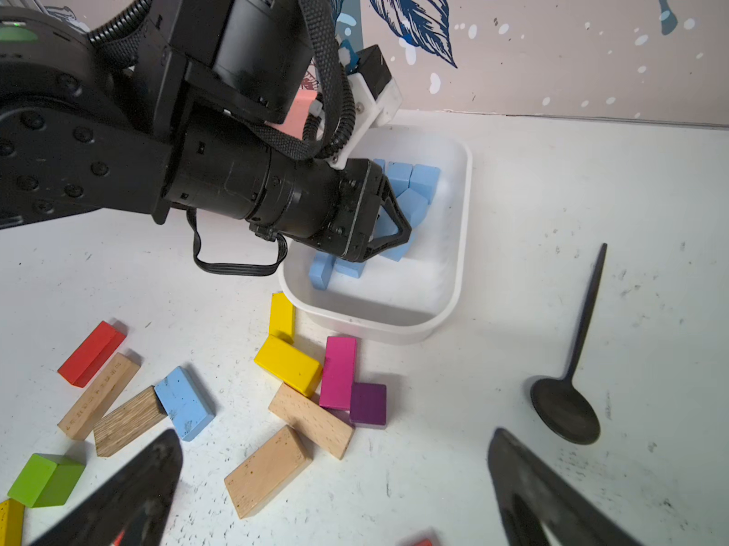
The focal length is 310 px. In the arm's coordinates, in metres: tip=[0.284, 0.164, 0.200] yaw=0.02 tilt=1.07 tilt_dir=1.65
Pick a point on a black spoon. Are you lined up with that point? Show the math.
Black spoon: pixel (565, 417)
Spot straight below the gripper: (363, 477)
Gap right in the picture ~ 0.159 m
Gap up in the picture ~ 0.037 m
Picture right, in the arm's axes = (cos(yaw), sin(yaw)) = (cos(0.02), sin(0.02)) = (1.000, 0.020)
Picture up, in the arm's axes = (-sin(yaw), cos(yaw)) = (-0.020, 1.000)
Move = gap right * picture right + gap up * picture up = 0.159 * (1.000, 0.020) + 0.037 * (-0.020, 1.000) = (0.158, 0.040) m
New position = tip + move = (0.284, 0.164) + (0.158, 0.040) = (0.442, 0.204) m
Distance to move = sqrt(0.158**2 + 0.040**2) = 0.163 m
Lined up (within 0.02 m)? 0.163 >= 0.02, so no
